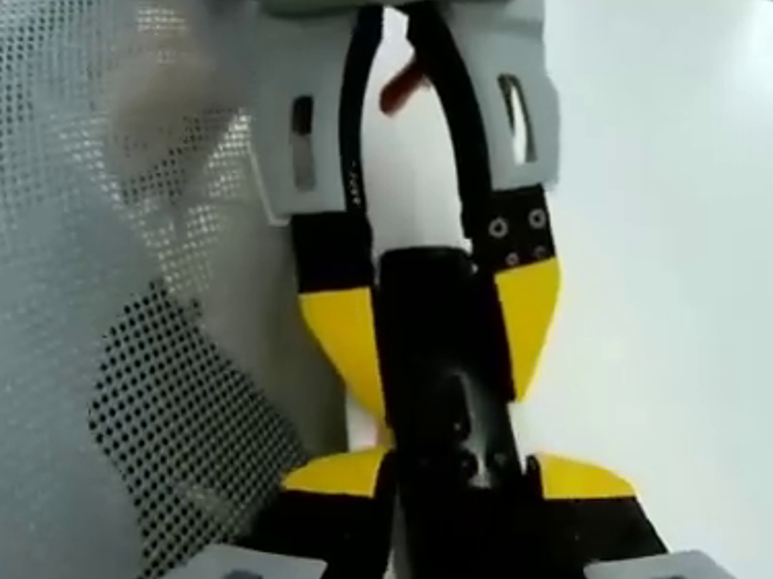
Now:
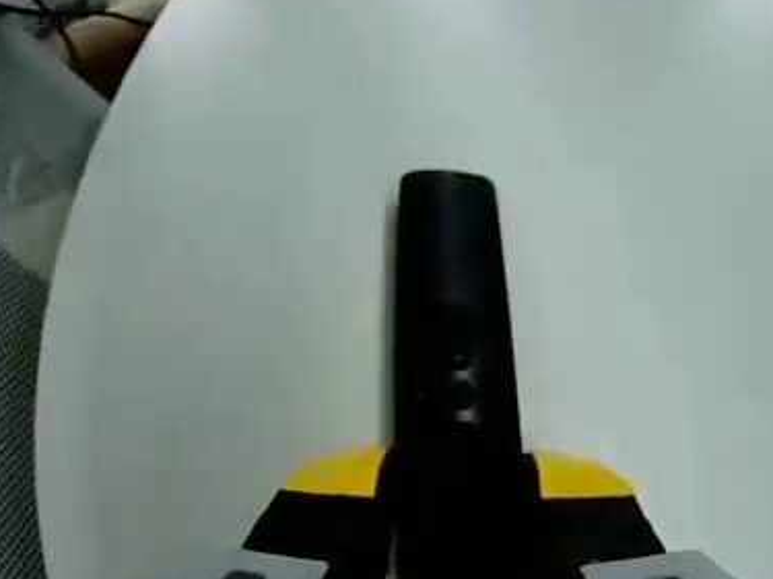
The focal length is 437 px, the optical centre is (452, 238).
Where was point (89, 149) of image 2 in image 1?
hidden
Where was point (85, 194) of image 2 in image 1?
hidden
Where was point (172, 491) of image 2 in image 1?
hidden
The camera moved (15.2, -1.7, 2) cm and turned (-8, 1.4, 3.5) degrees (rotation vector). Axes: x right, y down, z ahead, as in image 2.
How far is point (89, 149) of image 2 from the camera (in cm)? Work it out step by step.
Match in image 1: hidden, so can't triangulate
Estimated depth ≈ 19.6 cm
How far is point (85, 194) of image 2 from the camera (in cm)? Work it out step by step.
Match in image 1: hidden, so can't triangulate
Estimated depth ≈ 17.9 cm
